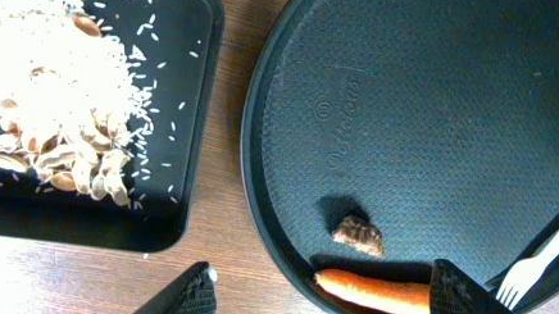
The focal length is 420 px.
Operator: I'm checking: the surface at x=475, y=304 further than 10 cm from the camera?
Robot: no
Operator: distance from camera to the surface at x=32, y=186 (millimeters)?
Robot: 317 mm
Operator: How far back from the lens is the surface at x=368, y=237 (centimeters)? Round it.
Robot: 34 cm
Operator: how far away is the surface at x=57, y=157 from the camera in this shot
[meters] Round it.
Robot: 0.31 m
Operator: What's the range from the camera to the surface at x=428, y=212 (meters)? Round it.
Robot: 0.35 m
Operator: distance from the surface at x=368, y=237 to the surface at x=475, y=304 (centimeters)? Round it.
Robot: 28 cm
